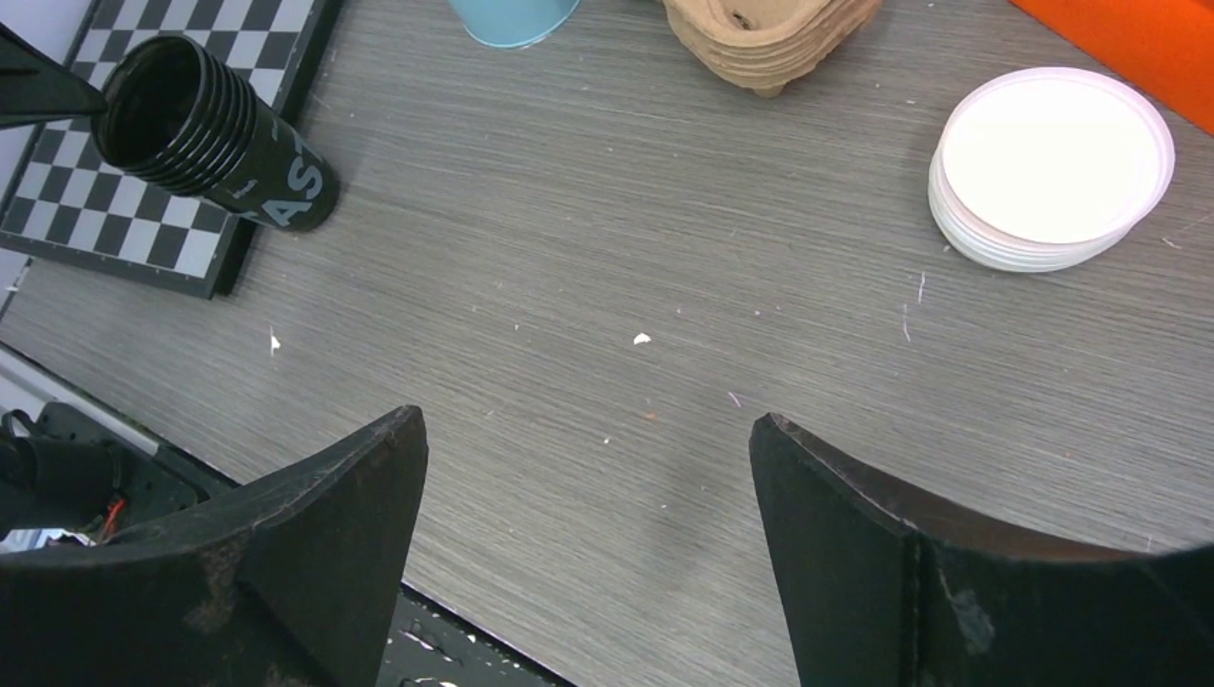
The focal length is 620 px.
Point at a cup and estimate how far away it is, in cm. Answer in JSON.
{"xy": [188, 132], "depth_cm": 35.3}
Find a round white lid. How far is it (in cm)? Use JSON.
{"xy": [1055, 146], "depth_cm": 28.0}
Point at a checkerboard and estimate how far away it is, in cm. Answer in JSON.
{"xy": [95, 221], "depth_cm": 52.6}
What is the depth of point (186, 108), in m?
0.40
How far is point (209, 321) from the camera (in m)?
0.48
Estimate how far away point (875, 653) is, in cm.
8.5
